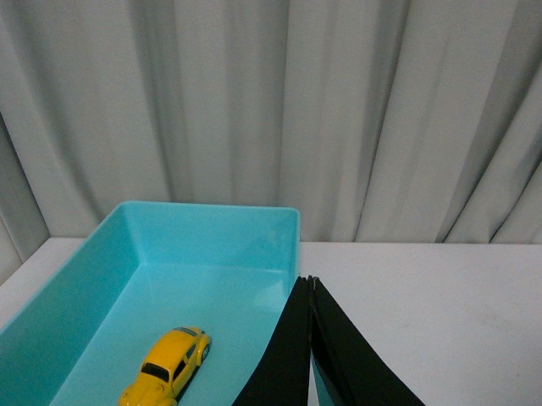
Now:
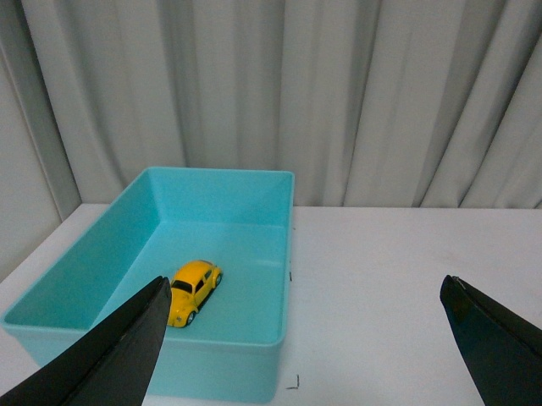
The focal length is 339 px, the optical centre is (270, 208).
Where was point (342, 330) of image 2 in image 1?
hidden
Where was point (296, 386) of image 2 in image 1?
out of view
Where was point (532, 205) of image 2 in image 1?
out of view
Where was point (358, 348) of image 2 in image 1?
hidden
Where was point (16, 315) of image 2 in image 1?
out of view
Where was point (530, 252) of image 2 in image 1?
out of view
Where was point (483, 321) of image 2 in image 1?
on the gripper
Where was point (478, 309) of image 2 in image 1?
on the gripper
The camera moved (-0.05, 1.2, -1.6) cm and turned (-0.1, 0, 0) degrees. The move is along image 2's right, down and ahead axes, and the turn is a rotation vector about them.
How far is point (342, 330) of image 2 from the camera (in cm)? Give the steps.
Match in image 1: hidden, so can't triangulate
Depth ≈ 40.1 cm
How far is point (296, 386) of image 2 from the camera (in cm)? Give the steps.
Match in image 1: out of view, so can't triangulate
Depth ≈ 34.3 cm
